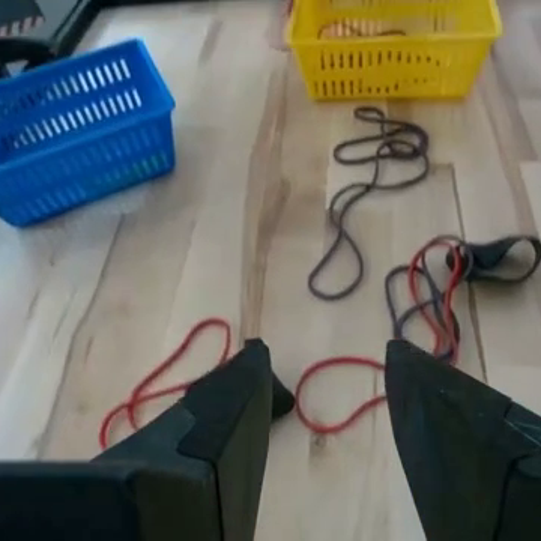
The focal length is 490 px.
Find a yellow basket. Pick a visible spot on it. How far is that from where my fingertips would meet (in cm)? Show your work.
Where the fingertips would meet: at (330, 360), depth: about 11.0 cm
Yellow basket: at (379, 47), depth: about 35.2 cm
Forward = object depth - fingertip depth = 35.2 - 11.0 = 24.2 cm
Right of the fingertips: about 5.8 cm
Down from the fingertips: about -18.4 cm
Distance = sqrt(forward^2 + right^2 + down^2) = sqrt(24.2^2 + 5.8^2 + (-18.4)^2) = 30.9 cm
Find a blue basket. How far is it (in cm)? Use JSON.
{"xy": [75, 107], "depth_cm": 39.5}
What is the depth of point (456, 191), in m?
0.32
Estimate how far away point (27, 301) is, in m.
0.31
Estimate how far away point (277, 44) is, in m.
0.46
